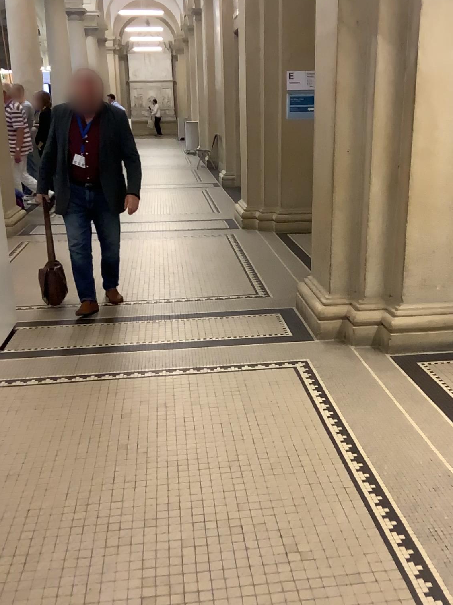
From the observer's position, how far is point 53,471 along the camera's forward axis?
8.91 feet

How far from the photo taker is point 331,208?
13.8 ft

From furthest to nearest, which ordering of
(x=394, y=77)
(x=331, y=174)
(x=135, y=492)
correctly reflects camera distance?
(x=331, y=174) → (x=394, y=77) → (x=135, y=492)

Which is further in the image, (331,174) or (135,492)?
(331,174)

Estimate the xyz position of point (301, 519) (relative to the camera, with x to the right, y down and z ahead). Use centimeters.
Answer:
(27, 80, 235)

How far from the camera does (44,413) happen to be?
325 centimetres

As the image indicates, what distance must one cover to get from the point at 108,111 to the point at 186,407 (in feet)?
7.79

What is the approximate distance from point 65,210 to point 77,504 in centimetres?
277

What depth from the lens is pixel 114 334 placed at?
4.30 metres

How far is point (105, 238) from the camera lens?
477 centimetres

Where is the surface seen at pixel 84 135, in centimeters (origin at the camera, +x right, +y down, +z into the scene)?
(-100, -117, 455)

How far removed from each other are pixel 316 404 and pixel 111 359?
1338 mm

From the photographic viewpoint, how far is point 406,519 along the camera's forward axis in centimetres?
231

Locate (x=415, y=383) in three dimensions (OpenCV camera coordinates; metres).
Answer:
(1.04, 0.44, 3.50)

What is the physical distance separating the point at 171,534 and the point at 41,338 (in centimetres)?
232

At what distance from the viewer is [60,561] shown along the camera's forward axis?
7.14 ft

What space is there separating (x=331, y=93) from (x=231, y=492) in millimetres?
2569

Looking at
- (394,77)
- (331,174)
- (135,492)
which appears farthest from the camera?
(331,174)

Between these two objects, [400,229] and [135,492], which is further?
[400,229]

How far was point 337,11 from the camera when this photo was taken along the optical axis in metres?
3.75

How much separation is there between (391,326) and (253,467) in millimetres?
1597

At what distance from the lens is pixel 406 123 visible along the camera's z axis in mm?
3702

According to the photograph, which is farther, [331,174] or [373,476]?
[331,174]
